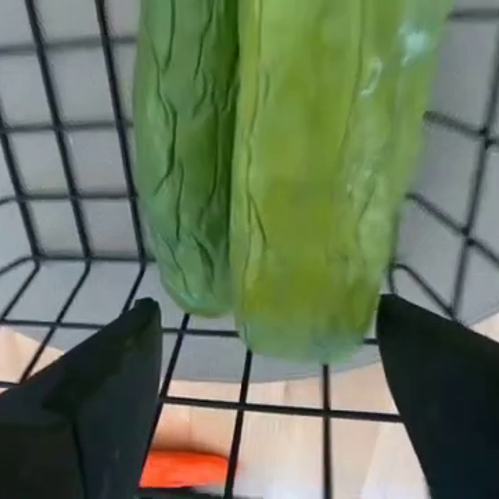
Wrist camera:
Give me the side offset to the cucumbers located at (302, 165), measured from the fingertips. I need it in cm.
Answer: 0.6cm right.
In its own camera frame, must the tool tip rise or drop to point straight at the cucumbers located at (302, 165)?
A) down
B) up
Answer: B) up
